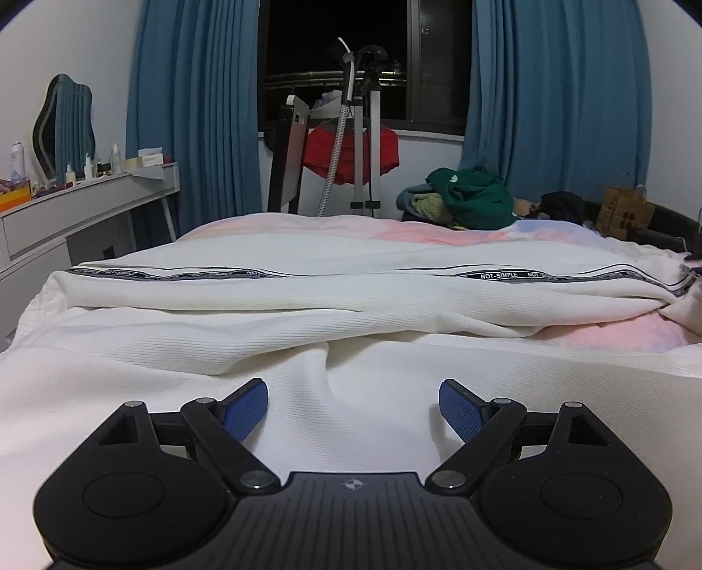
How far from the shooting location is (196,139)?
1.614m

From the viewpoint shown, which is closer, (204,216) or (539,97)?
(539,97)

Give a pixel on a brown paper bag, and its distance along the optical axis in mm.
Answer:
(628, 211), 1280 mm

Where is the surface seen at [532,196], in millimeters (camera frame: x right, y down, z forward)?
(984, -621, 1605)

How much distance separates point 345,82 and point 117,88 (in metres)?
1.617

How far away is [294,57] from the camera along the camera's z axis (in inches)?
64.11

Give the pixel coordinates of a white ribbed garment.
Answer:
[351,307]

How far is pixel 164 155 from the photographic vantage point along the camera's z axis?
1.625m

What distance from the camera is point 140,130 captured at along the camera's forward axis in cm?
156.8

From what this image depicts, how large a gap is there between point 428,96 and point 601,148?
110.5cm

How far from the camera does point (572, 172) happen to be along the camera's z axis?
1.495 metres

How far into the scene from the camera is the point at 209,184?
1.730 meters

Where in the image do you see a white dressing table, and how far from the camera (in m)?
(88,206), 0.933 m

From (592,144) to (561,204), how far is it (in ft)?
2.161

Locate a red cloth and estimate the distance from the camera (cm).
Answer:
(351, 149), 126.6 cm

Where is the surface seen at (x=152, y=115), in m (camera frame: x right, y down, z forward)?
(-1.322, -1.220, 1.526)

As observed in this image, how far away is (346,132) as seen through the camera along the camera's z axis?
121.4 centimetres

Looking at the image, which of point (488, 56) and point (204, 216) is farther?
point (204, 216)

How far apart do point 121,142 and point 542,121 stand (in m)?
2.593

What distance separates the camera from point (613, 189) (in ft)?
4.317

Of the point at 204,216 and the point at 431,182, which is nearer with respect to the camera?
the point at 431,182
